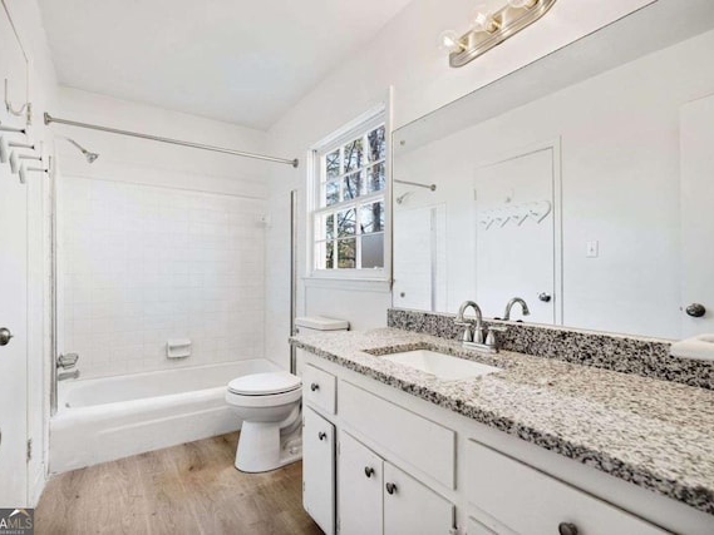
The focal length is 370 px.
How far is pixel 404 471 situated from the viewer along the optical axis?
103 centimetres

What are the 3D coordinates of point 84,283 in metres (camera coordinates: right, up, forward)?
(-2.06, -0.12, 2.78)

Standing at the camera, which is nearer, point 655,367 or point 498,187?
point 655,367

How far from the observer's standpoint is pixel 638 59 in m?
1.07

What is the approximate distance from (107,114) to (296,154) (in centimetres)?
149

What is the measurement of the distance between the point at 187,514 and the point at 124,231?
7.10 ft

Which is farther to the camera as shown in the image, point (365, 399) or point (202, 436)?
point (202, 436)

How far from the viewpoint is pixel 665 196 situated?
39.5 inches

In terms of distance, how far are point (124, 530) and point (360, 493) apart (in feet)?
3.89

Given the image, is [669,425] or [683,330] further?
[683,330]

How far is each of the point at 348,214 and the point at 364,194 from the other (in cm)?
26

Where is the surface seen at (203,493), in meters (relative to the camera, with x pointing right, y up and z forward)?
(-0.80, -1.17, 1.91)

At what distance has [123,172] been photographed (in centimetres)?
293

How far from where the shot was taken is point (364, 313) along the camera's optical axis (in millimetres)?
2192

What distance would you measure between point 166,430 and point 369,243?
1.80 meters

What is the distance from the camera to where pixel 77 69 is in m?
2.48

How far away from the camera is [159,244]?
3077 millimetres

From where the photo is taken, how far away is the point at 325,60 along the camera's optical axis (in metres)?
2.36

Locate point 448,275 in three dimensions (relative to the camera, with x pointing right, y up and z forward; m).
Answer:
(0.42, -0.03, 1.67)

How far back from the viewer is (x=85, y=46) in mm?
2224

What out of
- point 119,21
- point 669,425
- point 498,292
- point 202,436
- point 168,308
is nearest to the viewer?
point 669,425

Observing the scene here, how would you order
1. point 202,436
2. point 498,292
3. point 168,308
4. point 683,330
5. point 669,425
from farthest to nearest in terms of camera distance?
point 168,308 → point 202,436 → point 498,292 → point 683,330 → point 669,425

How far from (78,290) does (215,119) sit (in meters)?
1.80
